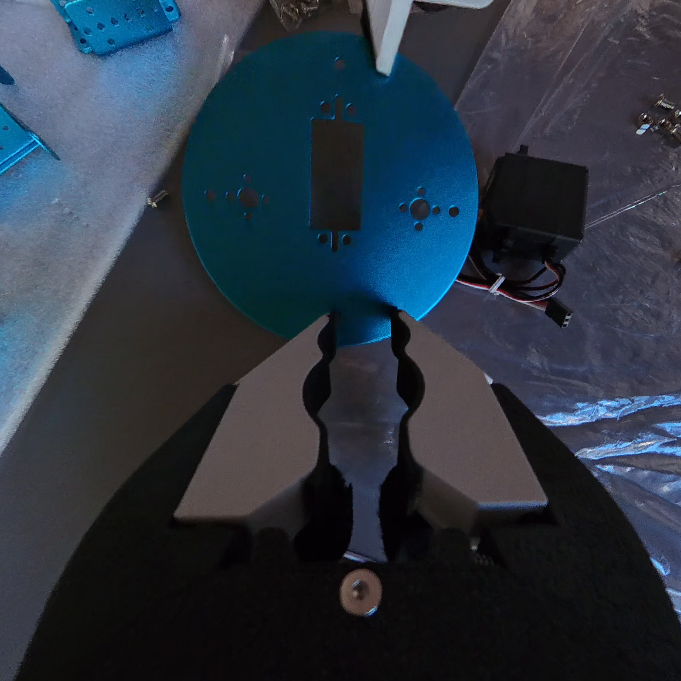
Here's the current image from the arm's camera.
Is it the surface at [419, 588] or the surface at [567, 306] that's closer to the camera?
surface at [419, 588]
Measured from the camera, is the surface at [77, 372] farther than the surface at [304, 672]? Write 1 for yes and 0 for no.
1
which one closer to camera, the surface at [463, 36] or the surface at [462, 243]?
surface at [462, 243]
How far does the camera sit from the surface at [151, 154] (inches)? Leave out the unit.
7.4
